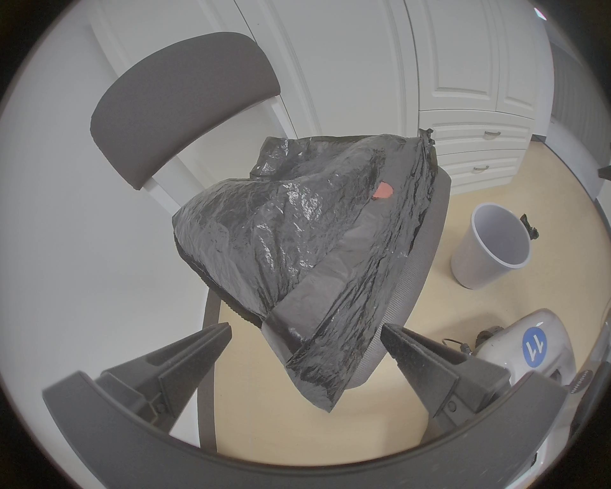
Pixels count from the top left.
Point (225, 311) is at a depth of 72.5cm.
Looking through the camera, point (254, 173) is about 36.0cm away.
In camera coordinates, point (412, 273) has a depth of 15.5cm.
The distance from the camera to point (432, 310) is 45.3cm.
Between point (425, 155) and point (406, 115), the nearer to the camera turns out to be point (425, 155).
